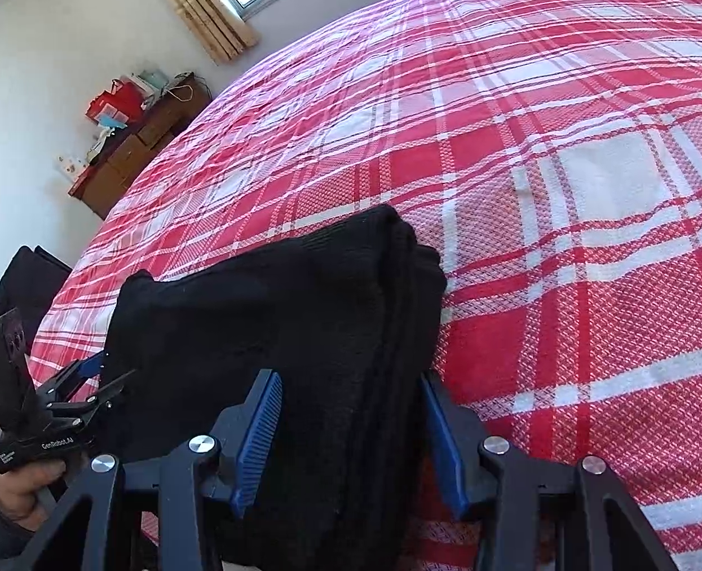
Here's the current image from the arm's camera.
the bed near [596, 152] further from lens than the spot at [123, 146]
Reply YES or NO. NO
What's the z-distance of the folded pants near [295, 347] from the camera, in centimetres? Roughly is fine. 13 cm
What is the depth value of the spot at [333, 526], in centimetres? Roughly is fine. 9 cm
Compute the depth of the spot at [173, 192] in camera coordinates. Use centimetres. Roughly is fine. 49 cm
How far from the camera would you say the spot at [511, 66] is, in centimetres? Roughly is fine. 23 cm
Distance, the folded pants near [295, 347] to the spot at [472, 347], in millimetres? 64 mm
